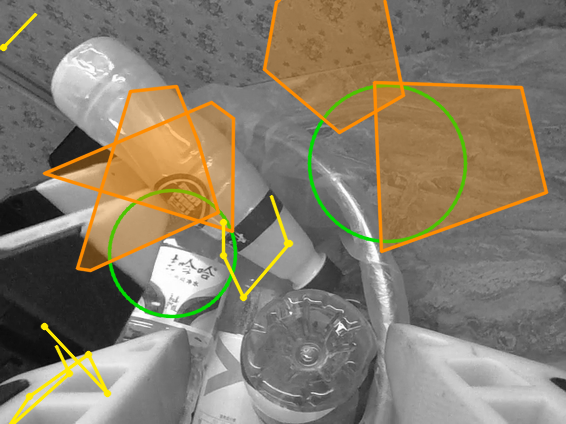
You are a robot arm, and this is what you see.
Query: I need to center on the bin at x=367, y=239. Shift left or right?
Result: Right
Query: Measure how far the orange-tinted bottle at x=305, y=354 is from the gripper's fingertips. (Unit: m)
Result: 0.046 meters
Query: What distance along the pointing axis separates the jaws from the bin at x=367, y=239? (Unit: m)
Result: 0.067 meters
